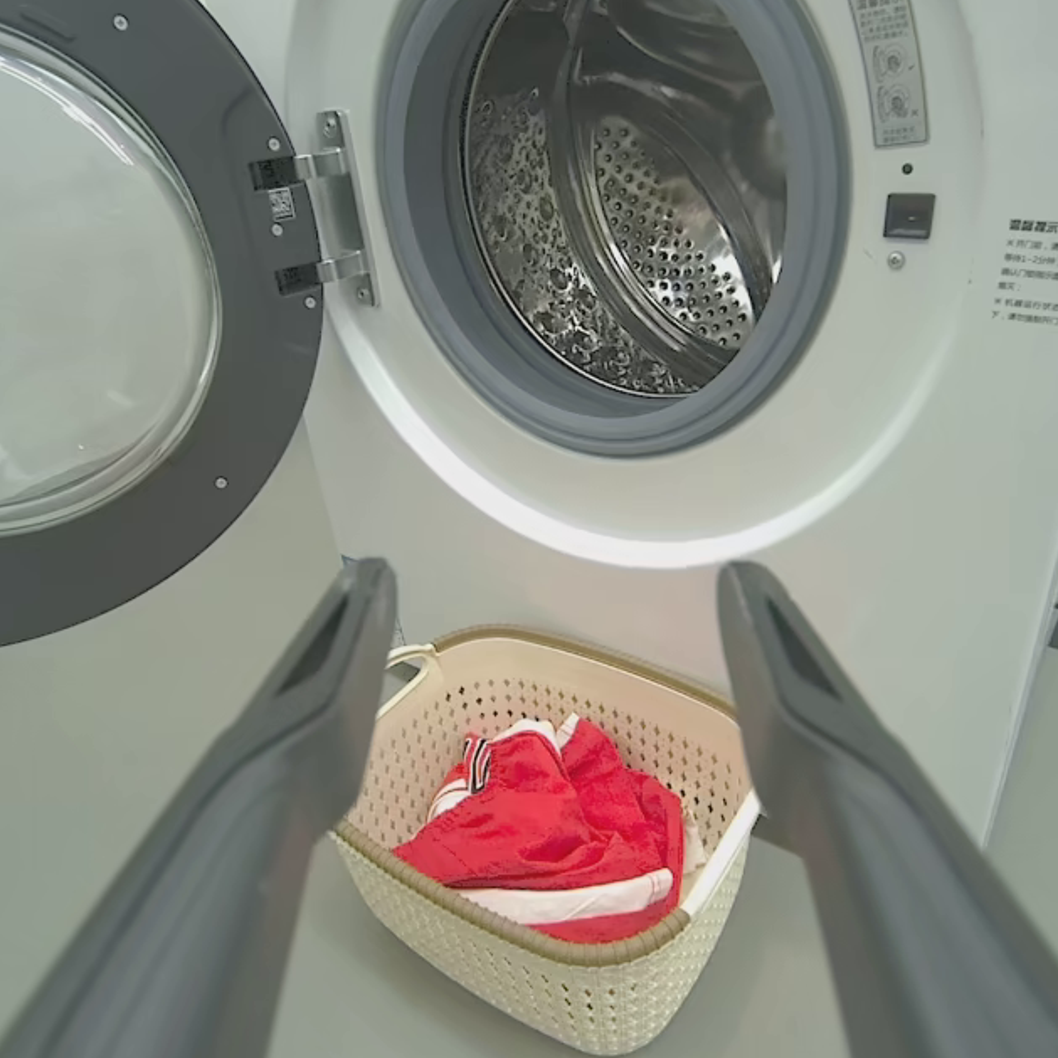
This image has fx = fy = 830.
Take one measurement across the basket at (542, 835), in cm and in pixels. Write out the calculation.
Physical size ≈ 25.6 cm
Edge pixels: (488, 1001), (603, 655)
Size in pixels = √((603 - 488)² + (1001 - 655)²) = 365 px
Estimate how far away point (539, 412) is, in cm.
59.9
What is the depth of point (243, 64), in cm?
56.2
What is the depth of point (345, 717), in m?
0.089
